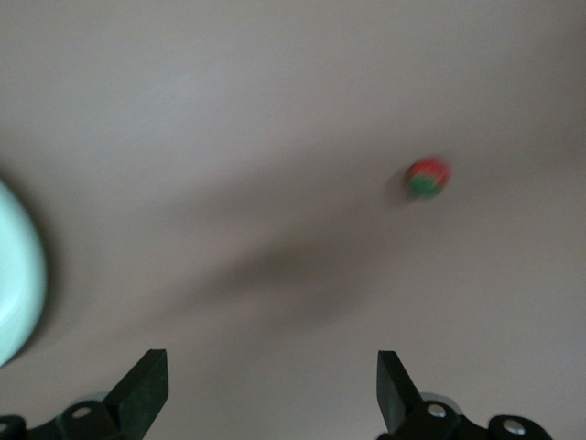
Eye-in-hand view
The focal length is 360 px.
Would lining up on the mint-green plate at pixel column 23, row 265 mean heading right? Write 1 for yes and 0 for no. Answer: 0
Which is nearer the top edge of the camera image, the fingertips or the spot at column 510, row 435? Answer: the fingertips
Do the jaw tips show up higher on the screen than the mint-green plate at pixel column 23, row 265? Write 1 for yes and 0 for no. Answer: 0
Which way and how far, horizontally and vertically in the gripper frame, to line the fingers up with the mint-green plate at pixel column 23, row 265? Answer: left: 0.186 m / up: 0.024 m
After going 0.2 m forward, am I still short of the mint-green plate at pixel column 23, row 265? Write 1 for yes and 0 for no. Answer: 0
